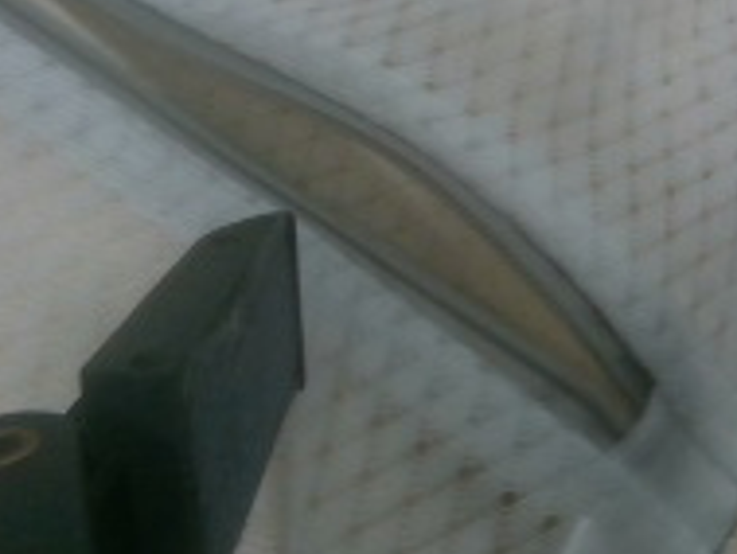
How distant is the point at 29,384 from the point at 481,442 (millimetres)? No need to be exact.

51

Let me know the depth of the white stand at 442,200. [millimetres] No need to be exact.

Not in frame

depth of the point at 723,216
[millimetres] No need to be exact.

121

Locate the zipper with one point.

239,126

